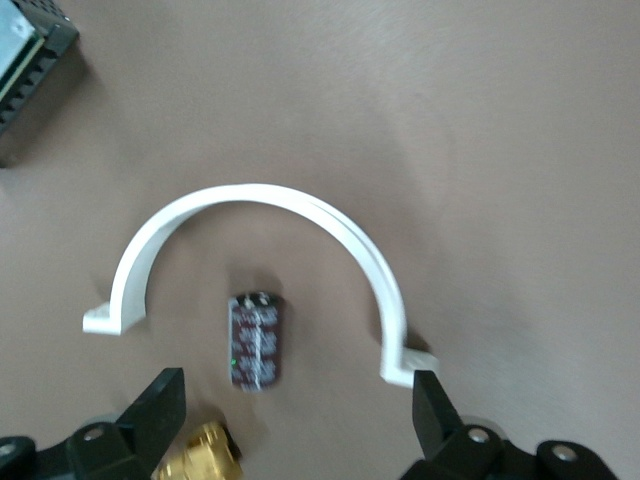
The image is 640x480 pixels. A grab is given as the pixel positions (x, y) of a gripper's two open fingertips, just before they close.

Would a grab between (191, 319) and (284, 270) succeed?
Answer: No

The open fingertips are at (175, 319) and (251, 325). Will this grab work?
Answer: No

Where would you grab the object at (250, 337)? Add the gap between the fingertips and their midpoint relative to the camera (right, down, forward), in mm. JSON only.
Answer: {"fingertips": [[225, 331], [306, 333]], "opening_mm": 48, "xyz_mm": [-33, 50, 219]}

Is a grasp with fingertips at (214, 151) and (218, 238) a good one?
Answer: Yes

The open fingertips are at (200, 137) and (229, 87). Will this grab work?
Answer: No

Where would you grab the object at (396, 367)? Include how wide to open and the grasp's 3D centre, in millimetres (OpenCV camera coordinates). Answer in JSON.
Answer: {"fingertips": [[263, 220], [266, 163]], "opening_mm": 30, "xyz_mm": [-31, -27, 204]}

